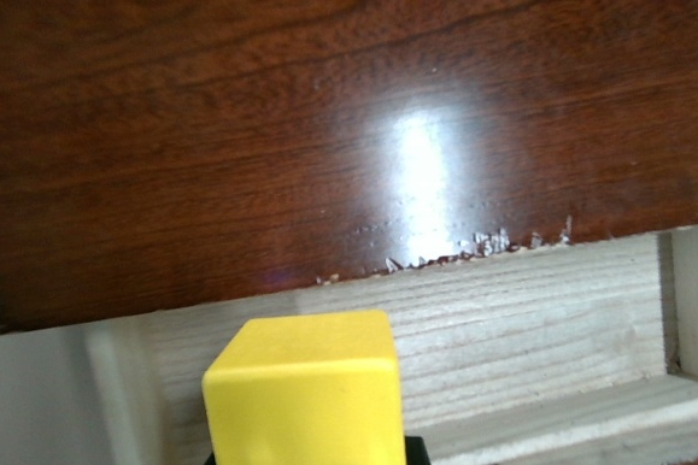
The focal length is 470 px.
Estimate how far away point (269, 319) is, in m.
0.161
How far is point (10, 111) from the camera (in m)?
0.151
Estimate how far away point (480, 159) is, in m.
0.172
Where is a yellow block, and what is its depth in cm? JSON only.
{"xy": [304, 415], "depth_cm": 11.8}
